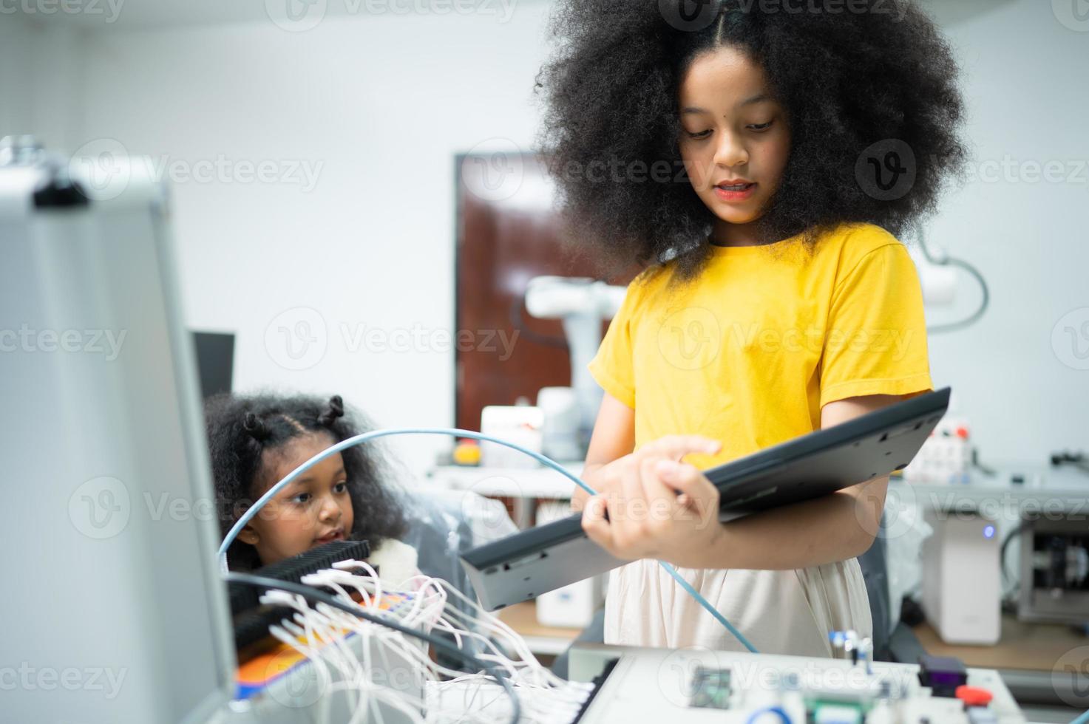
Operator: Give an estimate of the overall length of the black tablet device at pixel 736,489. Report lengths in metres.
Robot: 0.41
